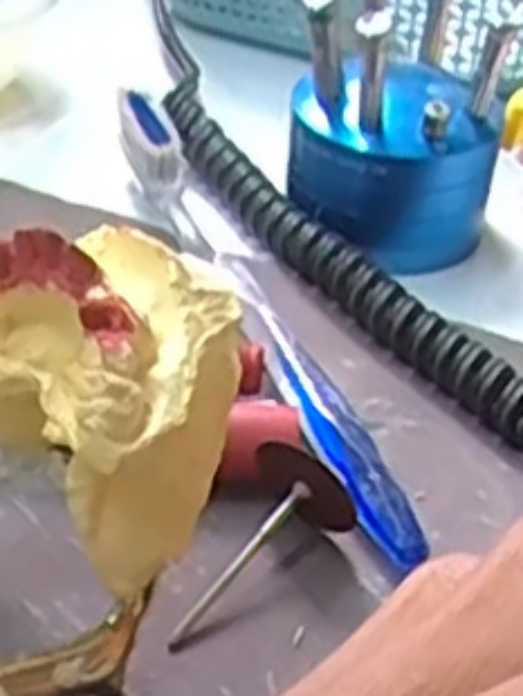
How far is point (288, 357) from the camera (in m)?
0.323
